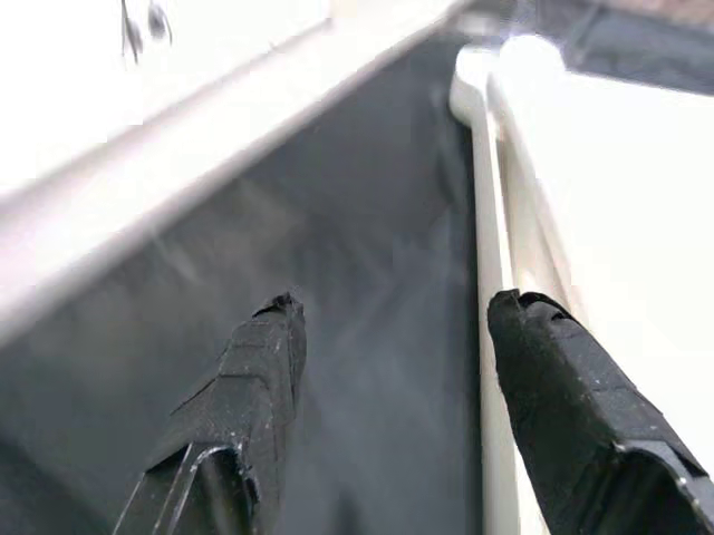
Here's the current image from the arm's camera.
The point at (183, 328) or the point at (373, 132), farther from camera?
the point at (373, 132)

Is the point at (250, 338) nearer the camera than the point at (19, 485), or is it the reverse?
the point at (250, 338)

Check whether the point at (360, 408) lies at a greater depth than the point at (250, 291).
no

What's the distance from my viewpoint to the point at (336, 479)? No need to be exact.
18 cm

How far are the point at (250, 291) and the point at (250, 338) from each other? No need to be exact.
15 cm

